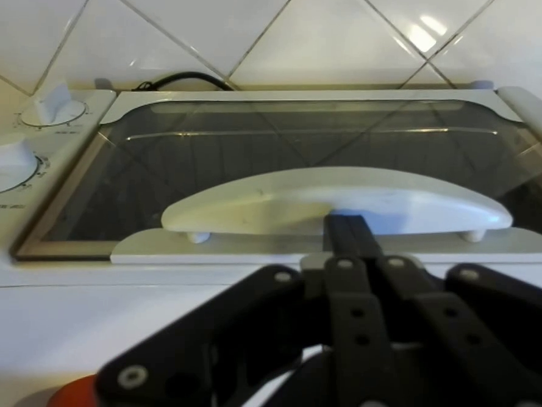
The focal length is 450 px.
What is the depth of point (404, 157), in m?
0.27
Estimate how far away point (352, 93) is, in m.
0.33
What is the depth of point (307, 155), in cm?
27.2
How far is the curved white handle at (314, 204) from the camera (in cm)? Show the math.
Physical size ≈ 13.8 cm
Opposite edges: (172, 204), (499, 204)
Size in the image = 499 − 172 = 327 px
Depth = focal length × physical size ÷ size in the image = 450 × 13.8 ÷ 327 = 19.0 cm
